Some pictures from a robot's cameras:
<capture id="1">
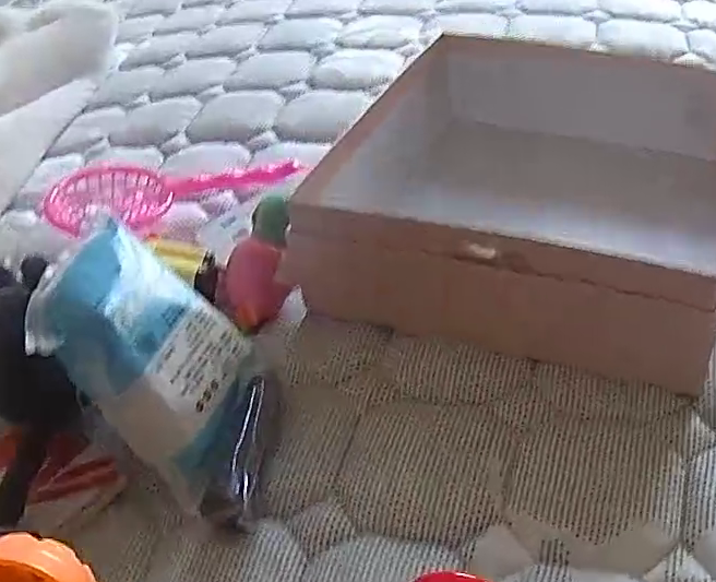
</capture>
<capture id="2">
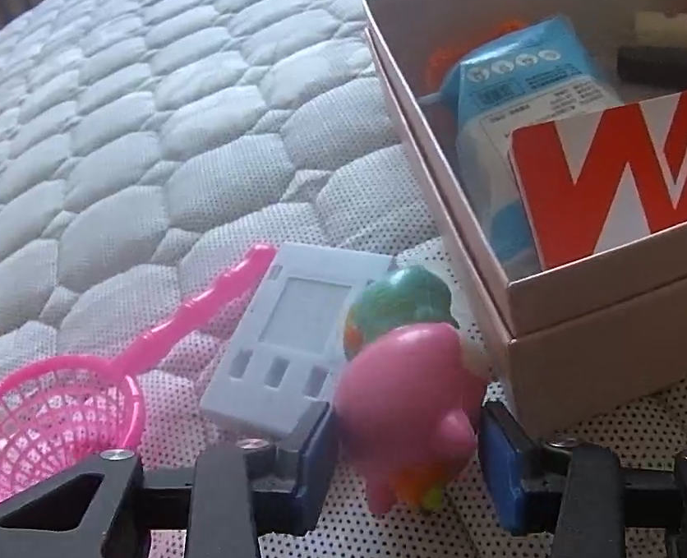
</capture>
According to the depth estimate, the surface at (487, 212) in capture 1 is 462 mm from the camera.
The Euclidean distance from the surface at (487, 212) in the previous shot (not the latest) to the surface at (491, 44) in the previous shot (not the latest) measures 114 mm.
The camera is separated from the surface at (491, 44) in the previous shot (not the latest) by 489 mm.
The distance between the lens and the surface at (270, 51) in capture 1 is 697 mm.
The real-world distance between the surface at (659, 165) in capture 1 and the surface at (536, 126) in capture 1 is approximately 85 mm.
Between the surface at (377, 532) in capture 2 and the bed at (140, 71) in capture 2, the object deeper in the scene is the bed at (140, 71) in capture 2.
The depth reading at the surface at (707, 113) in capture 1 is 446 mm.
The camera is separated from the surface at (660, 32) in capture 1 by 619 mm.
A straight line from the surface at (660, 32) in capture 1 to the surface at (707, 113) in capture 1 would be 209 mm long.
